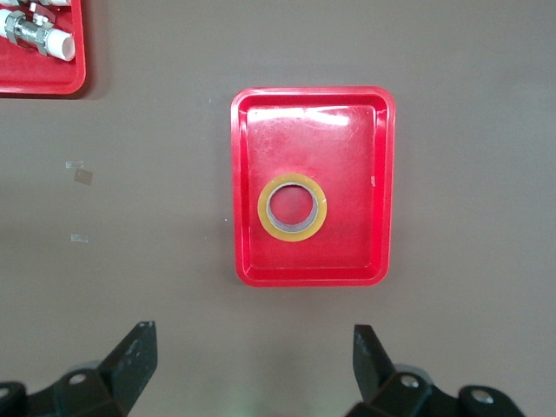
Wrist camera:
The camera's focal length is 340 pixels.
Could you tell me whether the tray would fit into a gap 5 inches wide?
No.
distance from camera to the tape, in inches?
Around 21.6 inches.
